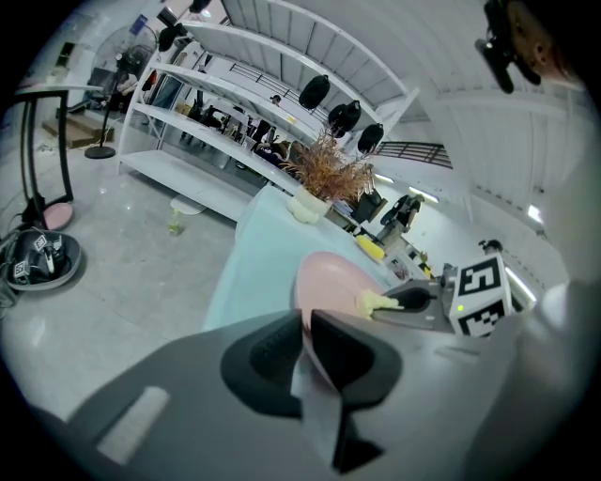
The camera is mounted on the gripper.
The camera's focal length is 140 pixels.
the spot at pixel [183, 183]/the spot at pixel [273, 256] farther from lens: The spot at pixel [183, 183]
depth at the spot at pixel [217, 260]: 853 mm
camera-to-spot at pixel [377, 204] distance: 1797 mm
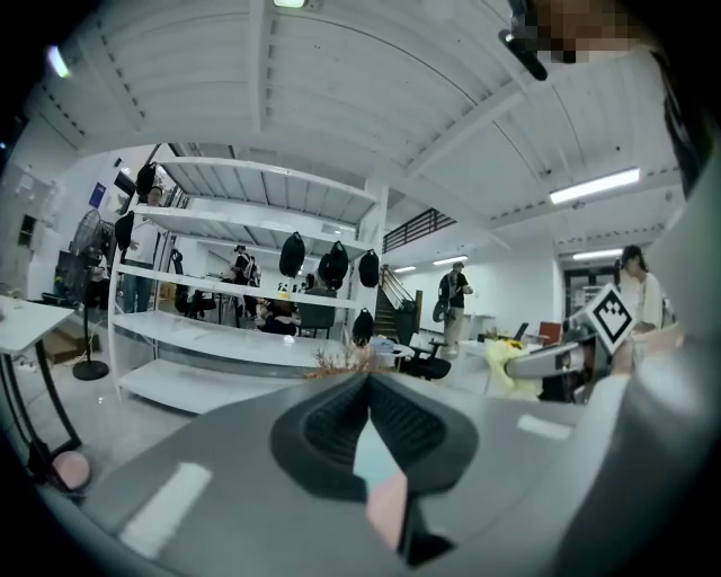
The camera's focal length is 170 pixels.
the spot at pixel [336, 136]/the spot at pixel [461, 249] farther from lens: The spot at pixel [461, 249]
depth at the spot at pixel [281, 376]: 1421 mm
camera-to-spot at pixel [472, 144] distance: 1381 mm
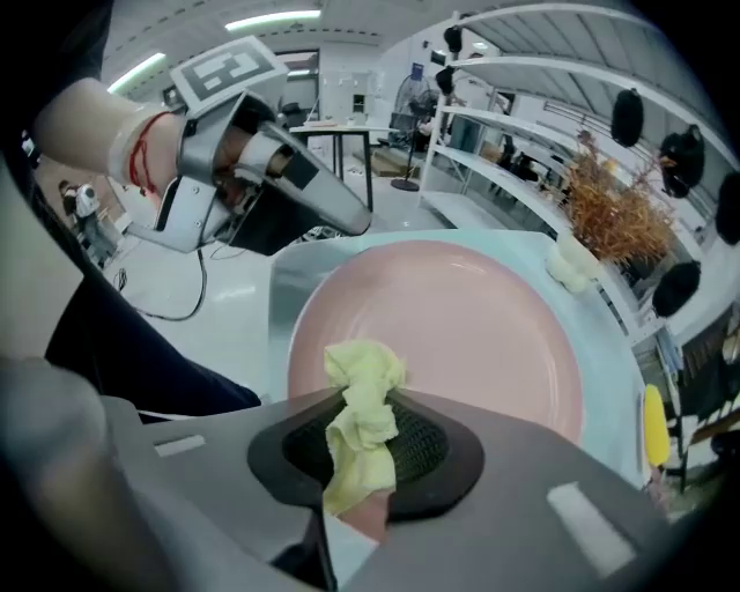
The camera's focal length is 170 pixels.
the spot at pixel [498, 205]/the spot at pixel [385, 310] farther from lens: The spot at pixel [498, 205]
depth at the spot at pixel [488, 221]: 1354 mm
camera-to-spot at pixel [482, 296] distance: 166 mm
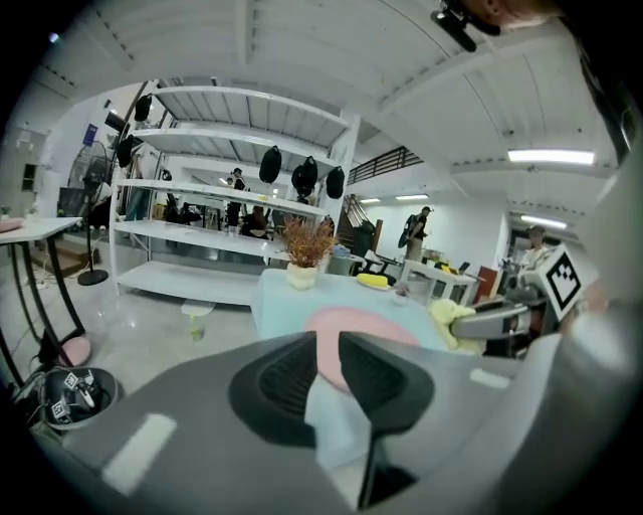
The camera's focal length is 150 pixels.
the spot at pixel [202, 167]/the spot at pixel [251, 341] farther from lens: The spot at pixel [202, 167]
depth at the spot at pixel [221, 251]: 1905 mm
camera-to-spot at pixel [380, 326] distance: 354 mm
